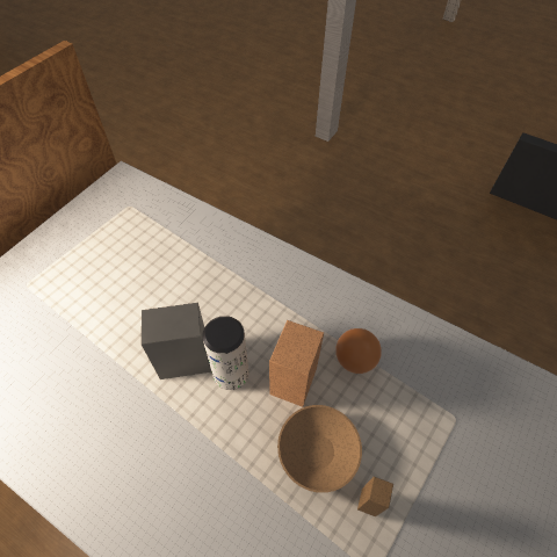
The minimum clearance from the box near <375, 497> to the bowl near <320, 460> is 0.017 metres.
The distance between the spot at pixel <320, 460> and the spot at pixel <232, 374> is 0.166 metres.
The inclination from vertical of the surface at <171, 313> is 90°.
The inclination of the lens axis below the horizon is 55°.
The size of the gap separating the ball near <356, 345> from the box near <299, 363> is 0.028 metres.
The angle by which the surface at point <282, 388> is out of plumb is 0°.
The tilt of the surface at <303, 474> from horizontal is 37°.
